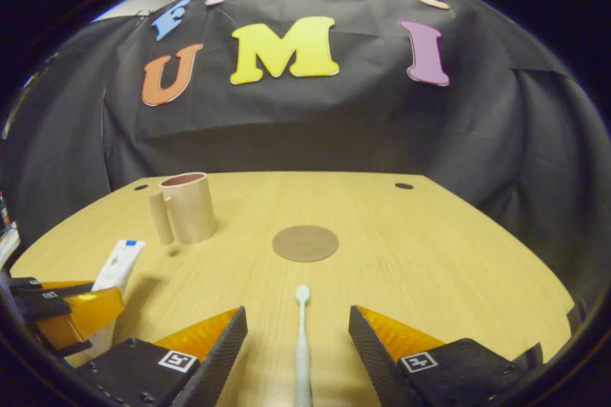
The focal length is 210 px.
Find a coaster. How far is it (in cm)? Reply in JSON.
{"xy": [305, 243], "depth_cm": 30.3}
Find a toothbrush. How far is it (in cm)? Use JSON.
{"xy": [302, 363], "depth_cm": 13.1}
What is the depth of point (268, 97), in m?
0.575
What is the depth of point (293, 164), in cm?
69.1
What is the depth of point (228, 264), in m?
0.260
